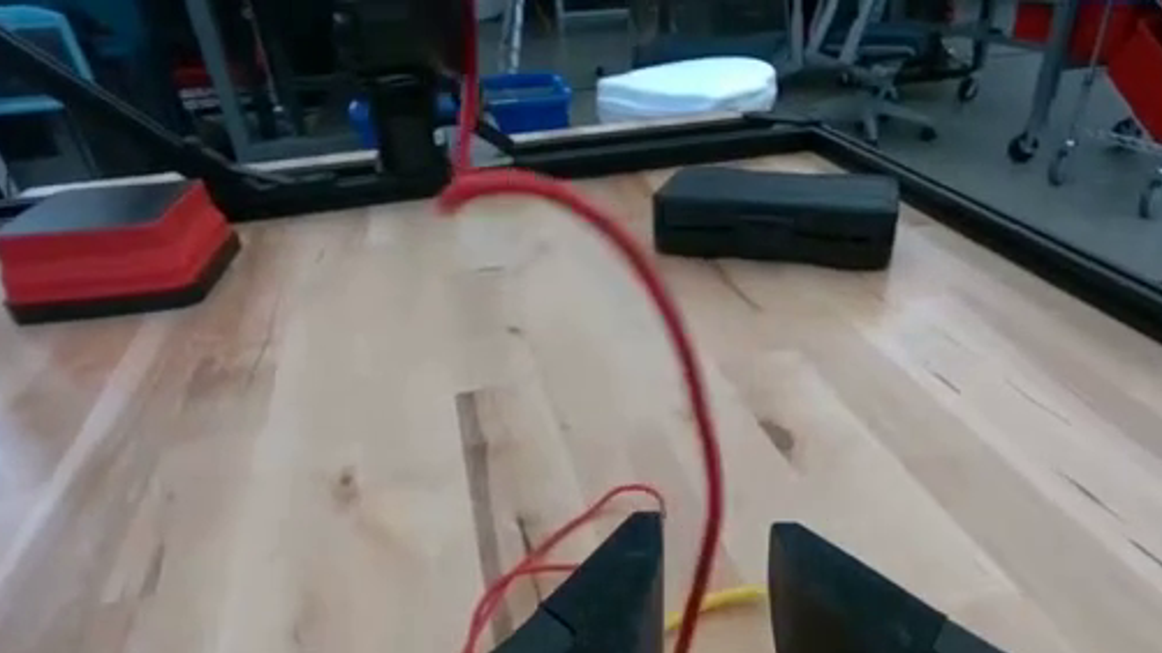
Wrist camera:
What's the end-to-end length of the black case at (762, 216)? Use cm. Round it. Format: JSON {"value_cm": 16}
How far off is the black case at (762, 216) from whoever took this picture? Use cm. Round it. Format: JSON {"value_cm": 48}
